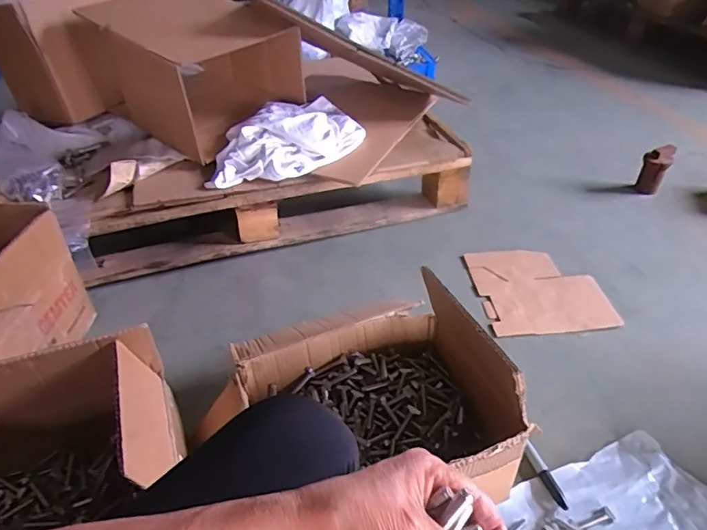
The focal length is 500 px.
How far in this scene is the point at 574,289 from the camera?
1080mm

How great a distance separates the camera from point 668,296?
106.1cm

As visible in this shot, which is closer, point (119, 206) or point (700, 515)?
point (700, 515)

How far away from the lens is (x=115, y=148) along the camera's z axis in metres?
1.19

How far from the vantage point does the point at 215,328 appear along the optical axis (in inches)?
39.89

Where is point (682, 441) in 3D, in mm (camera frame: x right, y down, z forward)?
(520, 279, 792)

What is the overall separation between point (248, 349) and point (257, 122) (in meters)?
0.57

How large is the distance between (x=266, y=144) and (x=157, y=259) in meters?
0.36

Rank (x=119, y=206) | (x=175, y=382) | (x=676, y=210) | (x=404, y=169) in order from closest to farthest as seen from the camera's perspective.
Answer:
(x=175, y=382) < (x=119, y=206) < (x=404, y=169) < (x=676, y=210)

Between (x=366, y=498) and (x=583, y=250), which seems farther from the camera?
(x=583, y=250)

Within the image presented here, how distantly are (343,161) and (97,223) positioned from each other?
1.771ft

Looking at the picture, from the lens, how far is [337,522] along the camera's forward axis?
27.3cm

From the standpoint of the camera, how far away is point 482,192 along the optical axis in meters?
1.34

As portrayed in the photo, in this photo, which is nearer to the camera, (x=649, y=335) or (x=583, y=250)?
(x=649, y=335)

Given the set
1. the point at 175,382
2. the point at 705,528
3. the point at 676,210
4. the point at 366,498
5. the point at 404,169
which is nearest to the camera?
the point at 366,498

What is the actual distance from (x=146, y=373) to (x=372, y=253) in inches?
24.57

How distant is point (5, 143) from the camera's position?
984mm

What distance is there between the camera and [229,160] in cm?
108.6

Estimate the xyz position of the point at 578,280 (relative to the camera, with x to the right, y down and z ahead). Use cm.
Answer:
(49.9, 3.4, 110.5)

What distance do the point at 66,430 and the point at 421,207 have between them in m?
0.94

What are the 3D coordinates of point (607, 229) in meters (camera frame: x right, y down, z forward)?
(0.639, -0.089, 1.257)

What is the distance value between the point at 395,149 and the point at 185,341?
658 millimetres

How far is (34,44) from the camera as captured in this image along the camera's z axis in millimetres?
1053
